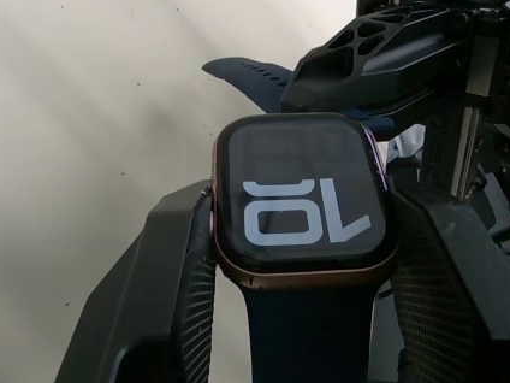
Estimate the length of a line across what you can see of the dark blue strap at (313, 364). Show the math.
True size ≈ 2.2 cm
Edge pixels: (251, 364), (367, 364)
Apparent size = 367 − 251 = 116 px
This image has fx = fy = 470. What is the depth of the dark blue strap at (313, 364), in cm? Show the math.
Distance = focal length × true size / apparent size = 470 × 2.2 / 116 = 8.9 cm
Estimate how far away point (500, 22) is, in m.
0.142
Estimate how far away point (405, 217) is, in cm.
8.4
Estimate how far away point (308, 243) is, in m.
0.085
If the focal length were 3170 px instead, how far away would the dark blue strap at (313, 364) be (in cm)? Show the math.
Distance = focal length × true size / apparent size = 3170 × 2.2 / 116 = 60.1 cm
